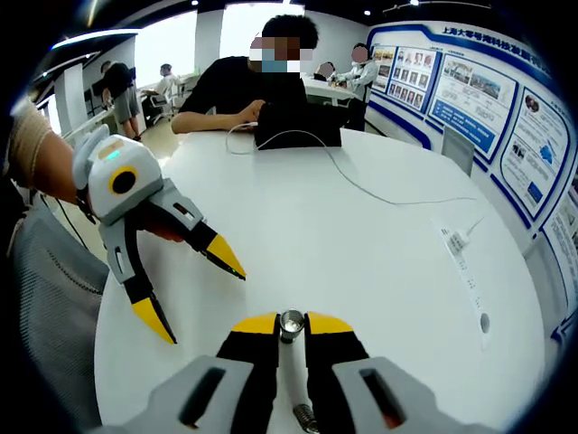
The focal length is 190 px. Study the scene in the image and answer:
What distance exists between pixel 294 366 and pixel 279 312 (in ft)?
0.204

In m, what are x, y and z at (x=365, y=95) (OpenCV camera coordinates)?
(0.864, -1.517, 1.772)

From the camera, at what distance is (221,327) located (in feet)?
0.546

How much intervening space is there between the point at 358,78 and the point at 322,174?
213.0 centimetres

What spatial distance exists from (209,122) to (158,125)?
362.0cm

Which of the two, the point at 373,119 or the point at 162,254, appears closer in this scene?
the point at 162,254

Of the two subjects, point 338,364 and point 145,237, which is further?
point 145,237

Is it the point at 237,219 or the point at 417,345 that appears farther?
the point at 237,219

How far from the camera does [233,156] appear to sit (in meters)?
0.391

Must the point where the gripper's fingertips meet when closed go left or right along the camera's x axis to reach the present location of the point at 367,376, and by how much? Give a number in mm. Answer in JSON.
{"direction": "right", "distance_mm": 21}

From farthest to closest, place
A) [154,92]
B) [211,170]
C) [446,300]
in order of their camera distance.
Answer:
[154,92] → [211,170] → [446,300]

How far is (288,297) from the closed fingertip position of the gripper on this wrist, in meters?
0.078

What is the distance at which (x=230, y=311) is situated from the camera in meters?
0.180

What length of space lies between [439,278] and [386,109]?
3.531 meters

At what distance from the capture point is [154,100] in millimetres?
2343

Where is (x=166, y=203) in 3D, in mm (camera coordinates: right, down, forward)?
(-118, -18, 150)

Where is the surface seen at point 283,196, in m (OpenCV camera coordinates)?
(-0.016, -0.044, 0.313)

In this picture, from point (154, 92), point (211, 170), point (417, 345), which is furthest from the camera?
point (154, 92)

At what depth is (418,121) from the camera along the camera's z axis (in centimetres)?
200.6

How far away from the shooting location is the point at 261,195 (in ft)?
1.017

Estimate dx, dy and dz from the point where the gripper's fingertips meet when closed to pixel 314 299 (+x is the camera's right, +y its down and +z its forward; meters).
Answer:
(0.021, 0.024, 0.076)

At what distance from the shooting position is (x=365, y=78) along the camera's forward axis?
5.226 ft

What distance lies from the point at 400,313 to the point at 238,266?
0.660 ft

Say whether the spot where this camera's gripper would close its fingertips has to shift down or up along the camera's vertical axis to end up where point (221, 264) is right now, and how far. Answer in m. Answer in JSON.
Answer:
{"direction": "up", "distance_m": 0.023}

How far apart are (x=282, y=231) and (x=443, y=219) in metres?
0.368

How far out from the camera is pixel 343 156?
1.457 ft

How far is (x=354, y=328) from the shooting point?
18.0 centimetres
